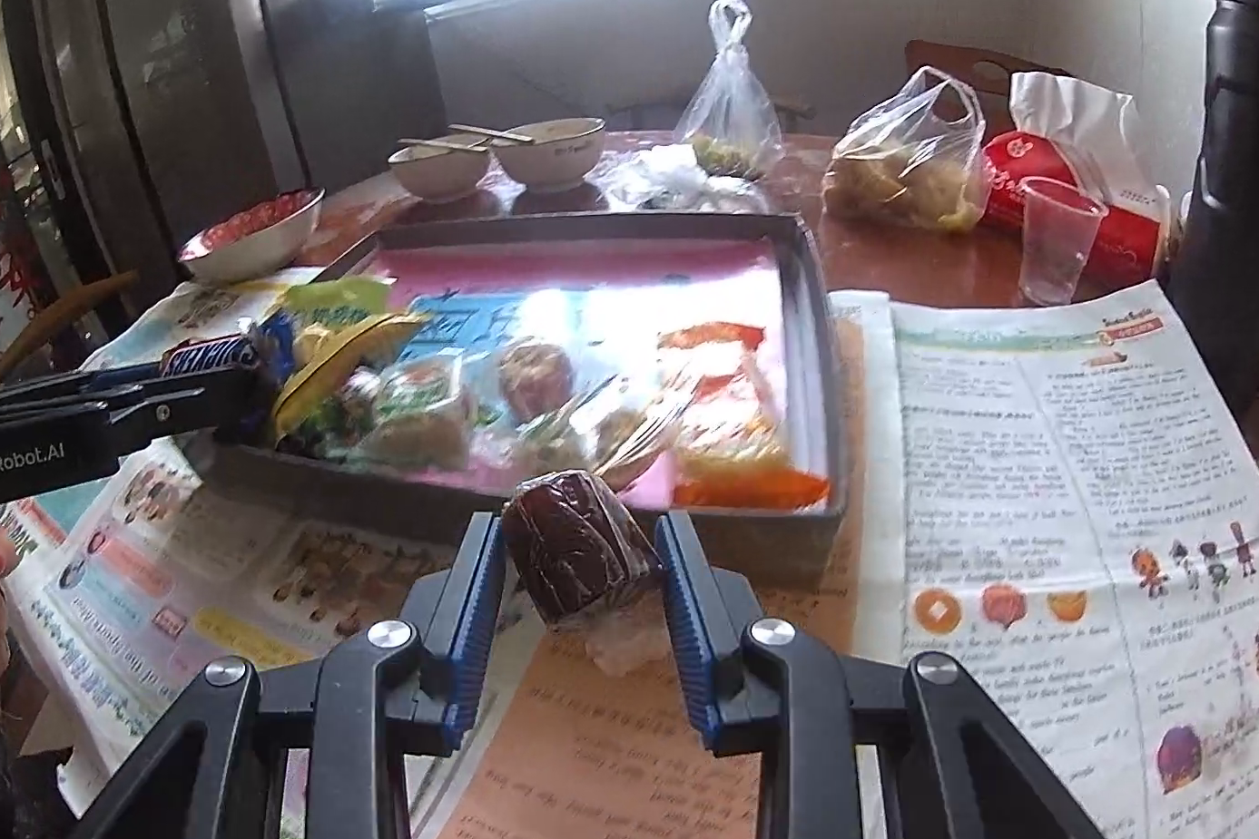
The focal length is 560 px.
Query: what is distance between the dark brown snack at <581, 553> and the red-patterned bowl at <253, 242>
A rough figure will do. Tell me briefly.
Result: approx 480mm
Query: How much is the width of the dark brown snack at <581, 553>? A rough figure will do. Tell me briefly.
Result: 25mm, roughly.
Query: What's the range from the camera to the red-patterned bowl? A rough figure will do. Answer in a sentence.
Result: That's 437mm.
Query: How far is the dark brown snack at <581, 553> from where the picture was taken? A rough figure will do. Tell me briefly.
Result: Somewhere near 103mm.
